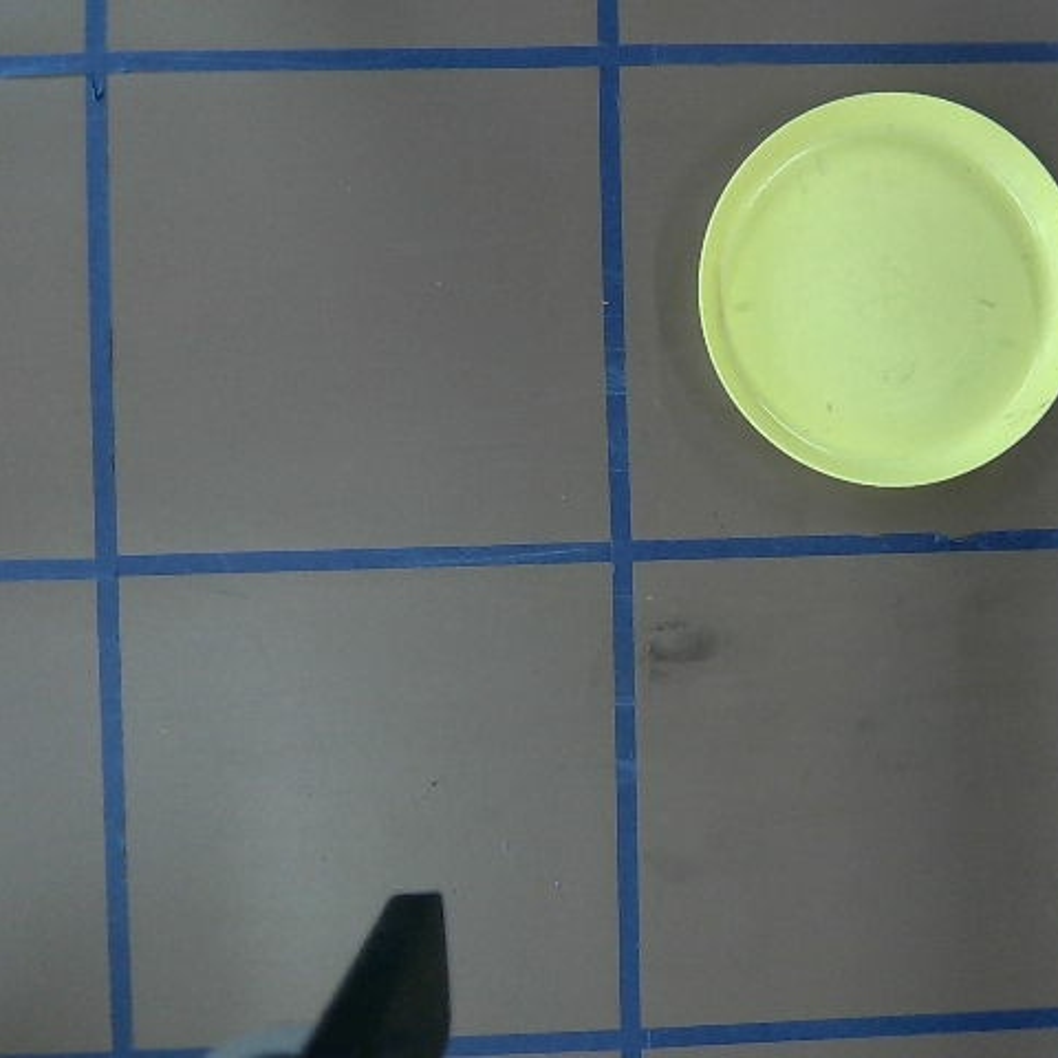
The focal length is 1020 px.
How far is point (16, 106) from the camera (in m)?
0.478
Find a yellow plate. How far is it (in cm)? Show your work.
Location: (891, 281)
Edges: (892, 93), (892, 486)
Size in pixels = 486 - 93 = 393 px
True size ≈ 18.5 cm
Depth = focal length × true size / size in pixels = 1020 × 18.5 / 393 = 48.0 cm
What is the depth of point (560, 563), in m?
0.495
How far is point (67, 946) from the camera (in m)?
0.490
